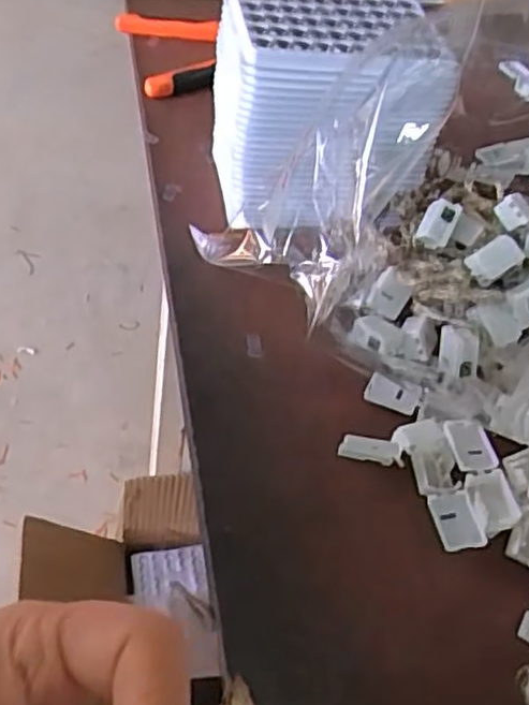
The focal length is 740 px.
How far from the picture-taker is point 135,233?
1583 mm

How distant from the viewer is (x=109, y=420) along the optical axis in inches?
48.46

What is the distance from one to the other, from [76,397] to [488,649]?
1.013 metres

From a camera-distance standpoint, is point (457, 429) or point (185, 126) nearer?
point (457, 429)

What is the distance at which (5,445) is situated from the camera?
3.775 ft

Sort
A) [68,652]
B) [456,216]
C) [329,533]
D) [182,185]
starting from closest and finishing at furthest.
[68,652] < [329,533] < [456,216] < [182,185]

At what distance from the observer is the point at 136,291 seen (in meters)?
1.477

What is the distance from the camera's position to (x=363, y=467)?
0.383m

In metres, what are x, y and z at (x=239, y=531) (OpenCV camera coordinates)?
(-0.012, 0.081, 0.347)

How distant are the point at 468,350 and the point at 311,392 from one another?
3.34 inches

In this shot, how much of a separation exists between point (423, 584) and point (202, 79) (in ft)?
1.415

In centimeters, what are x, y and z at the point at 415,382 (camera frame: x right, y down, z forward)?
(8.3, 1.6, 41.5)

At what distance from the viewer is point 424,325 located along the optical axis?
42.5 centimetres

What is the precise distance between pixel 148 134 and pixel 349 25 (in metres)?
0.177

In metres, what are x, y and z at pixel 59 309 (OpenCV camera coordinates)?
(-0.380, -0.080, 1.354)

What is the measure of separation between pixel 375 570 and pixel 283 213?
232 mm

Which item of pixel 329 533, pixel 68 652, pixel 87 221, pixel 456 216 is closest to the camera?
pixel 68 652

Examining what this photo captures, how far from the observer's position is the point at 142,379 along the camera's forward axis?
50.82 inches

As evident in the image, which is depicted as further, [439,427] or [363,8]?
[363,8]

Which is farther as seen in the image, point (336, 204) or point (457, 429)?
point (336, 204)

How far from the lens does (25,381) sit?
125.6 centimetres

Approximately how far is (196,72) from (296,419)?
33.9 centimetres

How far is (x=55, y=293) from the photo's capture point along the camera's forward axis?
1389mm
